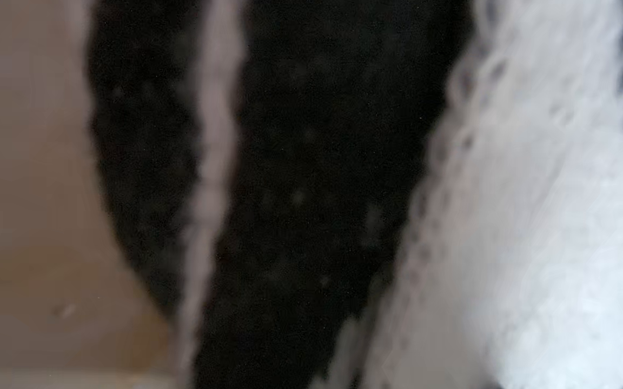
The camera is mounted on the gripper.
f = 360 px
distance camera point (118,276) 0.070 metres
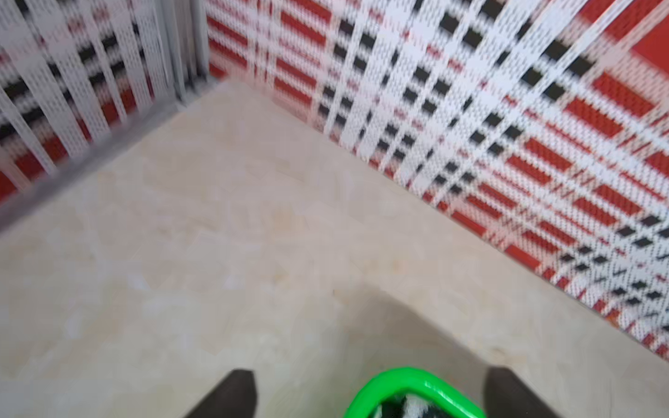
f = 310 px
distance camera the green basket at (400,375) 0.276 metres
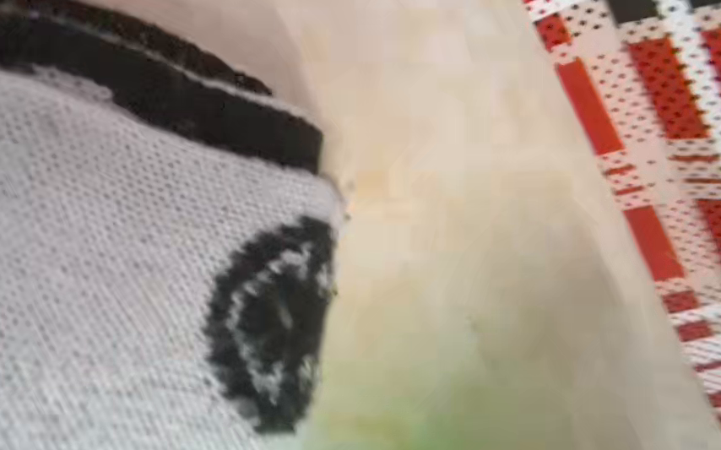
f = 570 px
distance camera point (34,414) 0.123 metres
